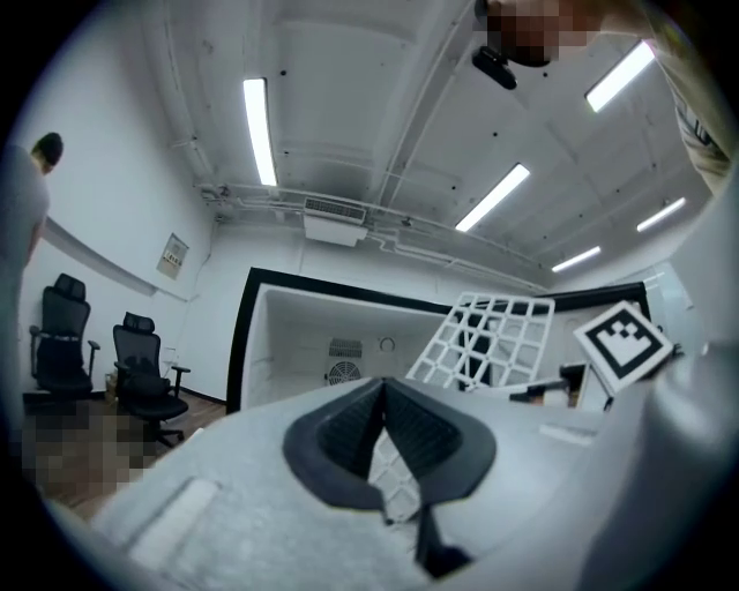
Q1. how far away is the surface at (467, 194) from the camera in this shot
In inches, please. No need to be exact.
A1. 93 in.

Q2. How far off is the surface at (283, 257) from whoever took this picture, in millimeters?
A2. 2708 mm.

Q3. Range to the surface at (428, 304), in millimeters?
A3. 338 mm.

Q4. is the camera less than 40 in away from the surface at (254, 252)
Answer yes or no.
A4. No.

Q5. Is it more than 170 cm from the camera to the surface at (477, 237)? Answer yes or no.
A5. Yes.

